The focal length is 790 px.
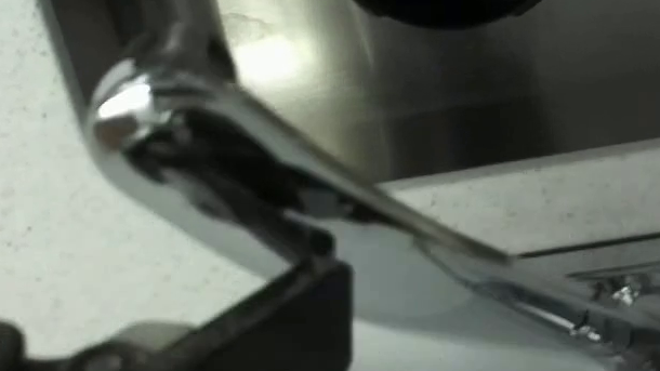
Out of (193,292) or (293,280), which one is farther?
(193,292)

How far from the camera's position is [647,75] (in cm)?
41.9

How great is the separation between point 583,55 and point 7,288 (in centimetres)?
29.9

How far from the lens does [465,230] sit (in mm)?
300

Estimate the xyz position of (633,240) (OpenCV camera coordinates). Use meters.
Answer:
(0.115, 0.021, 0.302)

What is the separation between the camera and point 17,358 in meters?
0.10

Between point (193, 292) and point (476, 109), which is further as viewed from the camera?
point (476, 109)

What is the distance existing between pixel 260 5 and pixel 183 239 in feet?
0.50

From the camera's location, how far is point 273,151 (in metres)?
0.14

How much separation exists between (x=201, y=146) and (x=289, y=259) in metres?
0.03

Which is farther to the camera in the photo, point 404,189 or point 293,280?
point 404,189

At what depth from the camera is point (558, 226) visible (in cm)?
29.9

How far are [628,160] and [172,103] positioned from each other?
20.9 cm

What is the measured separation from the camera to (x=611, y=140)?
0.30 metres

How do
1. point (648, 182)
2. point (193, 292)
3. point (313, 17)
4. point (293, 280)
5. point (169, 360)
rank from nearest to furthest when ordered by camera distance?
point (169, 360), point (293, 280), point (648, 182), point (193, 292), point (313, 17)

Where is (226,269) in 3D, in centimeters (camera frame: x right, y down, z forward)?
(-3.9, 3.2, 30.8)

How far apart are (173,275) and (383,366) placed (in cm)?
8.9

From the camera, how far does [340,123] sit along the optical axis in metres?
0.41

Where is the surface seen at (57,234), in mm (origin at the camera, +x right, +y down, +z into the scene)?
(-102, 18, 303)

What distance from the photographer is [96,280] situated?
1.023ft

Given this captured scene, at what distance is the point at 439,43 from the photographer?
16.13 inches

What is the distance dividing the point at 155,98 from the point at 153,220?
0.588 ft

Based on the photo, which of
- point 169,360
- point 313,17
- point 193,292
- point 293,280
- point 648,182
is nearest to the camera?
point 169,360
